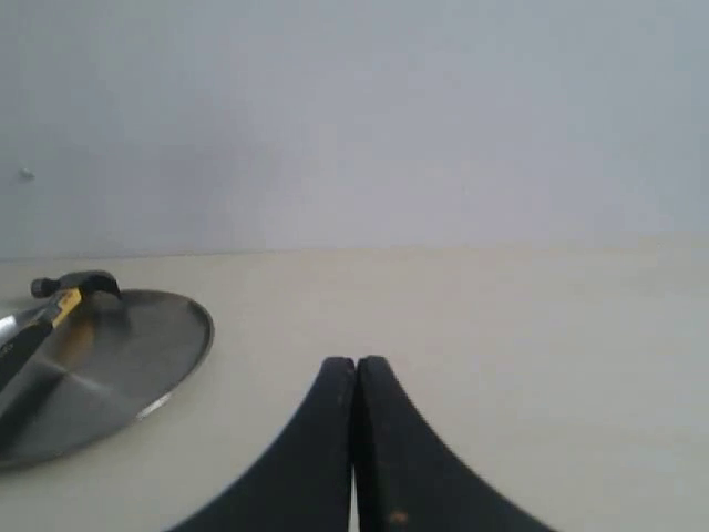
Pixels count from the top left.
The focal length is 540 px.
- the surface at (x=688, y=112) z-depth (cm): 62.0
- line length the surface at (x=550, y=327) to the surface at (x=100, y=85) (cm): 55.5
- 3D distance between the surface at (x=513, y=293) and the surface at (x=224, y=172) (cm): 37.0
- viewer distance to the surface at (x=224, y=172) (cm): 67.5
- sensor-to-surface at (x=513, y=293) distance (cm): 58.5
